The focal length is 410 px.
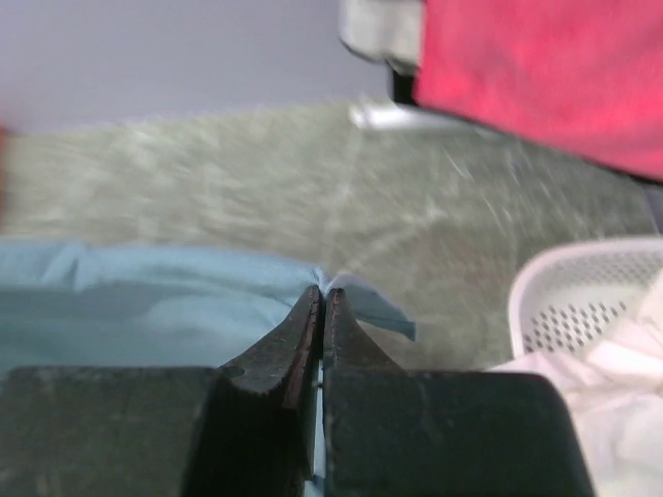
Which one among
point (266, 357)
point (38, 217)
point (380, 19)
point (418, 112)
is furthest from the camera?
point (38, 217)

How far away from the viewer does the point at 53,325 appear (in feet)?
1.011

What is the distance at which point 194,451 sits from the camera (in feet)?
0.100

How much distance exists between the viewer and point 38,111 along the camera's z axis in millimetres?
614

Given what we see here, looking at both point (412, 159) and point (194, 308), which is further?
point (412, 159)

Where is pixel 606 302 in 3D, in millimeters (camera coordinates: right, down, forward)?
(293, 62, 444)

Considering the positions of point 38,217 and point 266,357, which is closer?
point 266,357

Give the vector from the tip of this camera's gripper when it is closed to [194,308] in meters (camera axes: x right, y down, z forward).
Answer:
(-0.101, 0.026, 0.148)

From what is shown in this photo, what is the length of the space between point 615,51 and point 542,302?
270 millimetres

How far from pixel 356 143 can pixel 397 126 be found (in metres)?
0.060

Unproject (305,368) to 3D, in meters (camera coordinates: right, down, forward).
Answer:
(-0.007, 0.024, 0.080)

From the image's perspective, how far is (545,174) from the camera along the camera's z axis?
1.688 feet

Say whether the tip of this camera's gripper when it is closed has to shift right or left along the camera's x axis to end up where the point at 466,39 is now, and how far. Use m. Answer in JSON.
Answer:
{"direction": "right", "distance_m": 0.105}

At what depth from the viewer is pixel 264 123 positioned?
1.966ft

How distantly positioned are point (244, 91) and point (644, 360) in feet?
1.862

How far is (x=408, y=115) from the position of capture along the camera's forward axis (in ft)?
1.794

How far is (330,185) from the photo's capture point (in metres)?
0.548

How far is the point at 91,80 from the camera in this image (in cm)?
55.8

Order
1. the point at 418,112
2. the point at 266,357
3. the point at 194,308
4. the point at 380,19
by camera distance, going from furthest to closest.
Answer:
the point at 418,112
the point at 380,19
the point at 194,308
the point at 266,357

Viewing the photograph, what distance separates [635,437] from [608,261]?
0.532 ft

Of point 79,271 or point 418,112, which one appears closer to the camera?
point 79,271

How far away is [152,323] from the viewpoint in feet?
0.993

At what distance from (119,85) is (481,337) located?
583 mm

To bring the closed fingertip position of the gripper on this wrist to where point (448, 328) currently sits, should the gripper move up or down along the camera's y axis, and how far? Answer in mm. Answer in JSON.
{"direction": "down", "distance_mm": 75}

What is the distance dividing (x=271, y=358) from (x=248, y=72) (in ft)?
1.788

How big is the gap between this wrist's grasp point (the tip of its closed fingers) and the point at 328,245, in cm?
36.8

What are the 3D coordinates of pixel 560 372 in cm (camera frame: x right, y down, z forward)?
(20.0, 11.3, 36.5)
